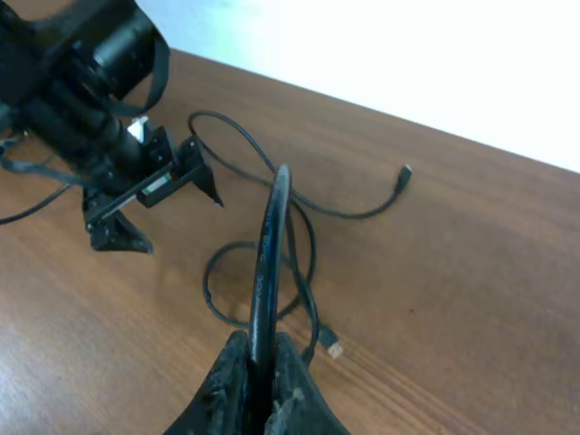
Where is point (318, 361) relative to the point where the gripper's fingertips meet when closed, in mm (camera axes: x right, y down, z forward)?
(35, 109, 299)

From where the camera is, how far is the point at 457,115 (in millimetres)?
599

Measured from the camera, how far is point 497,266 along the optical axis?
461 millimetres

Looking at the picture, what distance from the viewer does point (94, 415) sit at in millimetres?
363

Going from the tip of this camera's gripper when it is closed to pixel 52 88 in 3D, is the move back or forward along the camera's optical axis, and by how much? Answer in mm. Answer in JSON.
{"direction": "forward", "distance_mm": 168}

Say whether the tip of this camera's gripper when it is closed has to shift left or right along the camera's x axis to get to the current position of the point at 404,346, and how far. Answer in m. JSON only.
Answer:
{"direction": "right", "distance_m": 0.121}

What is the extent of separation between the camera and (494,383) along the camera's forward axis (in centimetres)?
37.6

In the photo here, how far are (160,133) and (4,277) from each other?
1.001 ft

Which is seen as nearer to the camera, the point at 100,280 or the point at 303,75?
the point at 100,280

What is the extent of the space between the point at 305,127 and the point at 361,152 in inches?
4.33

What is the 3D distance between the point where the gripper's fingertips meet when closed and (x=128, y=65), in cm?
26.8

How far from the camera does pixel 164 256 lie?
48.6 cm

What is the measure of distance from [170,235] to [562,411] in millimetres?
447

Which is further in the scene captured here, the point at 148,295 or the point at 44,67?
the point at 148,295

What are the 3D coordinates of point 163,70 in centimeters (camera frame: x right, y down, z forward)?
(-10.3, -12.0, 31.1)

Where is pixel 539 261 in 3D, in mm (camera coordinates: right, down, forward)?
(282, 50, 465)

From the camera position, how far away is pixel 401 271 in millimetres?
462

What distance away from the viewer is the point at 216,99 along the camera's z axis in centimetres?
72.5

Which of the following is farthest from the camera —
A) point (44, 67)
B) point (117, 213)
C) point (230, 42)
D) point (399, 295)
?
point (230, 42)

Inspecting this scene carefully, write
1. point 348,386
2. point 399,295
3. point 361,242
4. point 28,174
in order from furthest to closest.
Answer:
point 28,174 → point 361,242 → point 399,295 → point 348,386

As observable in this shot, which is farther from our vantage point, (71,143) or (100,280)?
(100,280)

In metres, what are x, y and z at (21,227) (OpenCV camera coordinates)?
(-0.383, 0.015, 0.528)

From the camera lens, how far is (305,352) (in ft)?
1.305

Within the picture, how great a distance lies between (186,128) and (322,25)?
0.279 m

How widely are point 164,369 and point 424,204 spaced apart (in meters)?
0.374

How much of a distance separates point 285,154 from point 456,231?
265mm

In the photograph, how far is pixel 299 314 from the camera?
1.404 feet
